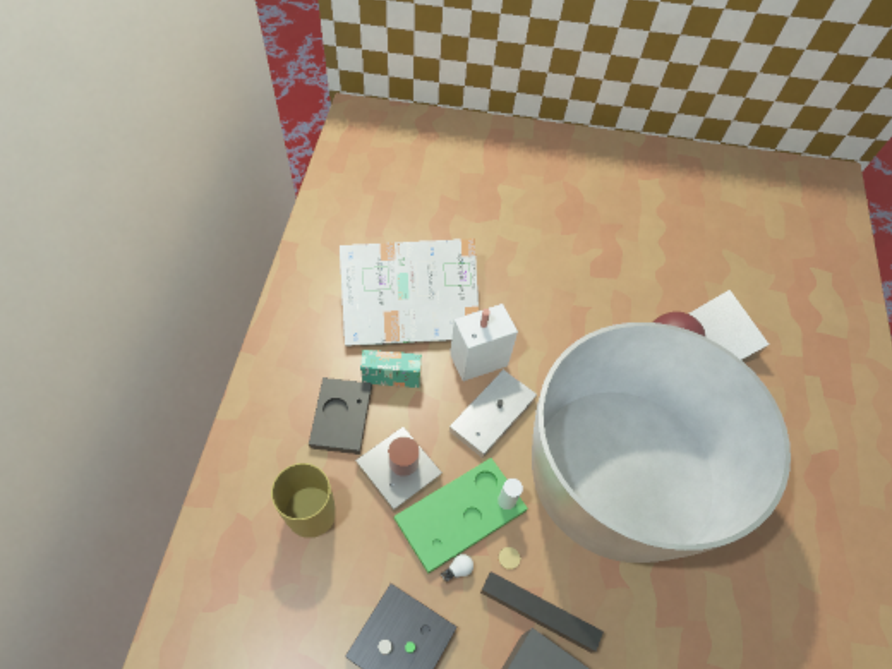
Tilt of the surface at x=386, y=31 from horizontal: 90 degrees
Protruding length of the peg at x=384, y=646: 11 mm
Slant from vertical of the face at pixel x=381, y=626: 90 degrees
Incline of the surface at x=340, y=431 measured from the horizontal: 0 degrees
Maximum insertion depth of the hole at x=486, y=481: 7 mm
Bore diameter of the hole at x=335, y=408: 30 mm
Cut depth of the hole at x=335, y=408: 8 mm
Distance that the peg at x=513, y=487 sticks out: 47 mm
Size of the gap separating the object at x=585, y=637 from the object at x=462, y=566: 16 mm
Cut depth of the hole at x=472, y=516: 5 mm
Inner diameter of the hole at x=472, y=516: 20 mm
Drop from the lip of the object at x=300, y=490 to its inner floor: 70 mm
